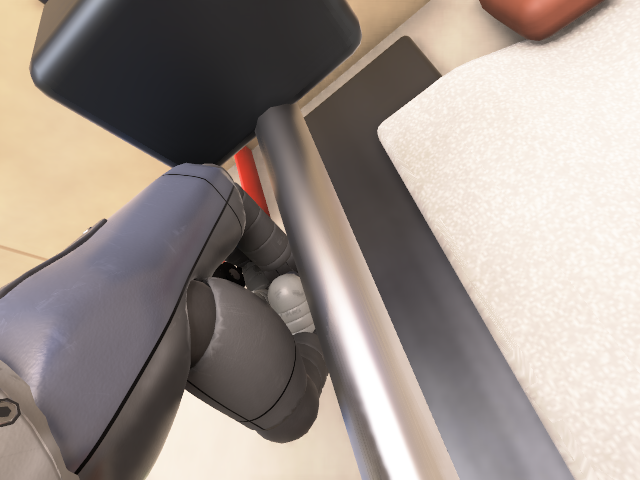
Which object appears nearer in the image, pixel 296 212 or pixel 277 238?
pixel 296 212

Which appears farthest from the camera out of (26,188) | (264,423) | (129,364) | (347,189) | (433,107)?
(26,188)

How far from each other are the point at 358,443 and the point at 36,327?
66mm

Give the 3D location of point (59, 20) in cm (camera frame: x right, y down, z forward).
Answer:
(-7.5, -6.3, 11.5)

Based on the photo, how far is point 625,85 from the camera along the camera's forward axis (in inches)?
8.49

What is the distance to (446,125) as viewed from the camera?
0.24m

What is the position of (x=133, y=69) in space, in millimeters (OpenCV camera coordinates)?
(-57, -52, 123)

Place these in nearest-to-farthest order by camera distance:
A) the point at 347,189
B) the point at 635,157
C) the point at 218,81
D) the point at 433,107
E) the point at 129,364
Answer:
the point at 129,364 → the point at 218,81 → the point at 635,157 → the point at 433,107 → the point at 347,189

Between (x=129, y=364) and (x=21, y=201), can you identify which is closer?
(x=129, y=364)

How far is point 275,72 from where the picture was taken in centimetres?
13.7

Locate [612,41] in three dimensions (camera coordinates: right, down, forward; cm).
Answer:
(16.6, -11.3, 22.8)

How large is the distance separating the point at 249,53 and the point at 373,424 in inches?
4.46

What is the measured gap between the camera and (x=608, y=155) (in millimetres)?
196

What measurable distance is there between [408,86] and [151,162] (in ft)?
0.80

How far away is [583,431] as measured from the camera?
157 mm

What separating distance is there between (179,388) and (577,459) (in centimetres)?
15.7

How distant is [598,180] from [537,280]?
0.06 meters

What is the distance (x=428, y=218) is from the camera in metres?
0.23

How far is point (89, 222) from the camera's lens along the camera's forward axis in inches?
16.34

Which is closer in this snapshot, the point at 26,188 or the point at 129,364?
the point at 129,364

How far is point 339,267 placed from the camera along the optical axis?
106mm

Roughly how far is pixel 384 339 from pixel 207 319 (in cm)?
4.2

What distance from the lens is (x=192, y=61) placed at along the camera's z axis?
0.413 feet
